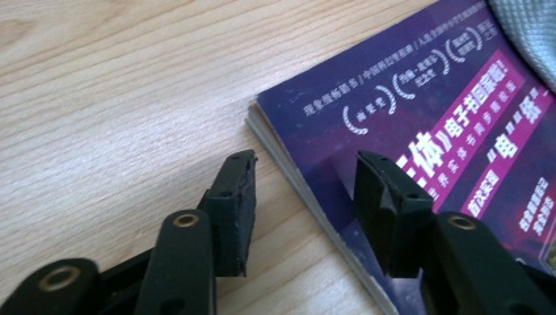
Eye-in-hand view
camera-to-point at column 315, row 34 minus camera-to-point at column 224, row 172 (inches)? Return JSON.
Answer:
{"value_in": 2.3}
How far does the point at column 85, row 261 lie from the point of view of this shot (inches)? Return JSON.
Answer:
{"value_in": 2.2}
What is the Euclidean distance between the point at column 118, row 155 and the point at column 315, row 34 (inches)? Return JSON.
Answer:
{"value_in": 4.1}
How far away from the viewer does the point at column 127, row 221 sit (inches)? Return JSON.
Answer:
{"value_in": 3.9}
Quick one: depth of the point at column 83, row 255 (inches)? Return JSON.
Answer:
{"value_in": 3.6}
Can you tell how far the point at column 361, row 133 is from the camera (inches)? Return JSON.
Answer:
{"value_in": 4.8}
